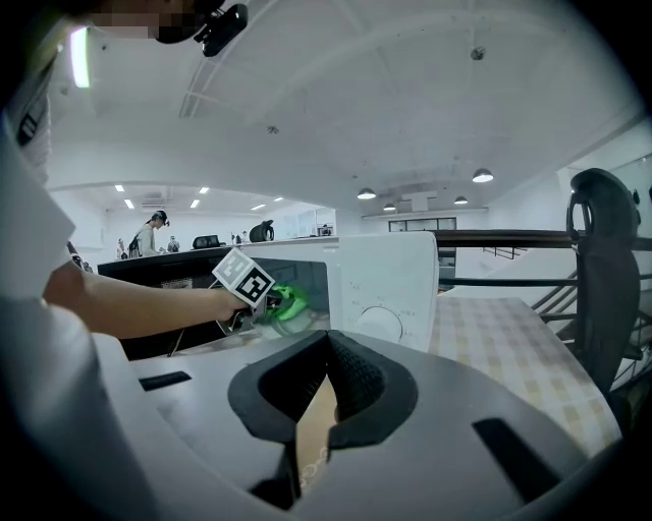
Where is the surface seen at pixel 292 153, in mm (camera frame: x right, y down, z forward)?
(-792, -2339, 3072)

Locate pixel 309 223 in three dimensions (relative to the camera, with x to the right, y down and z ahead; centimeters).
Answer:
(-71.1, -125.5, 577.7)

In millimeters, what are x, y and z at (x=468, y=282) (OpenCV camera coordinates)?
(638, 120, 554)

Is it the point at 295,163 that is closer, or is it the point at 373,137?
the point at 373,137

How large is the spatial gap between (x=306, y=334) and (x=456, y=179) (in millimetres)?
5939

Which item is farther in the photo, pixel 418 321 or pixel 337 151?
pixel 337 151

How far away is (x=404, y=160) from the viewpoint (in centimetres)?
345.4

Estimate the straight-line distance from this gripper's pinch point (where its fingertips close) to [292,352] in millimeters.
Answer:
34

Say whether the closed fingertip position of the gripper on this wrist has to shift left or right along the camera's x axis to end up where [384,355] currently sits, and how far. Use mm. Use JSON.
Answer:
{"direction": "right", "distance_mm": 37}

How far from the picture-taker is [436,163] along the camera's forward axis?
3286 mm

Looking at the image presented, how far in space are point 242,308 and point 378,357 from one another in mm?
292

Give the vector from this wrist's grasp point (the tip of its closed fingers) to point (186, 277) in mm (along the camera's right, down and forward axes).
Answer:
(-340, -1, 194)

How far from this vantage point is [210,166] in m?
2.203

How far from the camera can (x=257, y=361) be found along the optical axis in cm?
6.4

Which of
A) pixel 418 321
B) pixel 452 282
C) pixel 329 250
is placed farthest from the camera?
pixel 452 282

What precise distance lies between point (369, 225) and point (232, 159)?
5.778 meters

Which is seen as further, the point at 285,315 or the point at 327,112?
the point at 327,112

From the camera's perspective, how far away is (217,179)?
241.4 centimetres

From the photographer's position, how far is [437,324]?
365mm

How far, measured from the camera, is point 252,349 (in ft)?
0.245

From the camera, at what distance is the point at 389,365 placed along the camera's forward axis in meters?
0.062

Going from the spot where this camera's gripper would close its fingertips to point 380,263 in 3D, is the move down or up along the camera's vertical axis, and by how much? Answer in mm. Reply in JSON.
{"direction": "up", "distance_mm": 47}

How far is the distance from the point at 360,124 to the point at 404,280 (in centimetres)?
363.0

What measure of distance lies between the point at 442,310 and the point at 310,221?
18.558 feet

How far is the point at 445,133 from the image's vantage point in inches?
87.50

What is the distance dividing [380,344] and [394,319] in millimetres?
41

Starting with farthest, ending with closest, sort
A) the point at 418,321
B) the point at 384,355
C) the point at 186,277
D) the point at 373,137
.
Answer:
1. the point at 373,137
2. the point at 186,277
3. the point at 418,321
4. the point at 384,355
